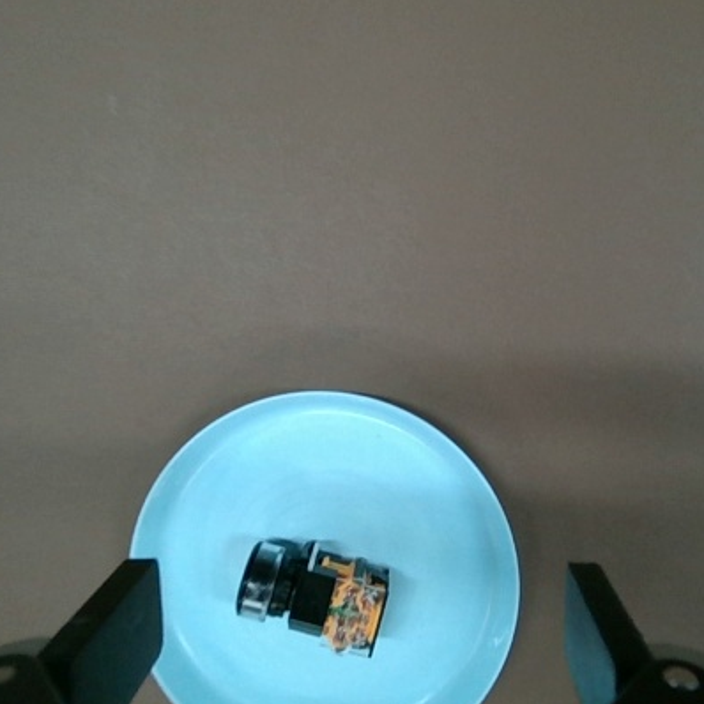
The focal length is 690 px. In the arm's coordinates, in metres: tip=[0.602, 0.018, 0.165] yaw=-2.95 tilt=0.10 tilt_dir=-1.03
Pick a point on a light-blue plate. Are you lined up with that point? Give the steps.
Light-blue plate: at (347, 473)
Spot straight below the gripper: (397, 470)
Offset right in the picture ≈ -0.025 m
Offset up in the picture ≈ -0.001 m
Picture right, in the arm's axes = (cos(yaw), sin(yaw)) = (cos(-2.95), sin(-2.95)) = (-0.982, -0.190)
Picture up, in the arm's axes = (-sin(yaw), cos(yaw)) = (0.190, -0.982)
Move = offset right × picture right + offset up × picture up = -0.025 × (-0.982, -0.190) + (-0.001) × (0.190, -0.982) = (0.024, 0.006) m
Goal = tip + move = (0.602, 0.018) + (0.024, 0.006) = (0.626, 0.024) m
Distance to move = √(0.024² + 0.006²) = 0.025 m
Lined up (within 0.02 m)? 0.025 ≥ 0.02, so no
